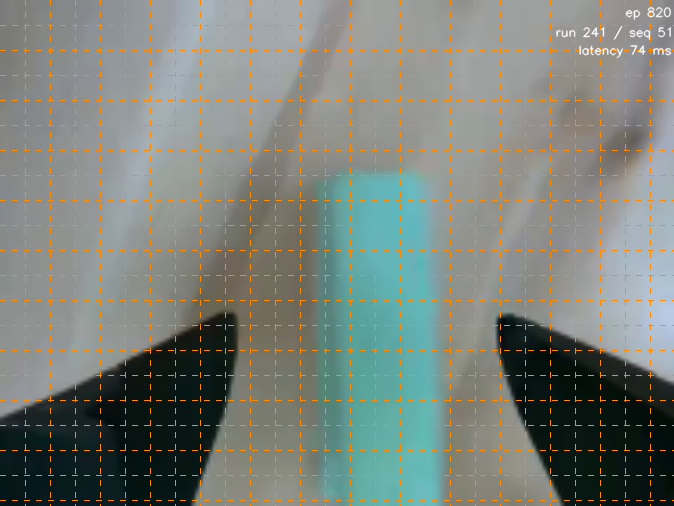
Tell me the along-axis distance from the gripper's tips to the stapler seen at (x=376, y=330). 5.2 centimeters
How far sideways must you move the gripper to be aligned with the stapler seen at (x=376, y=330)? 0.7 centimeters to the right
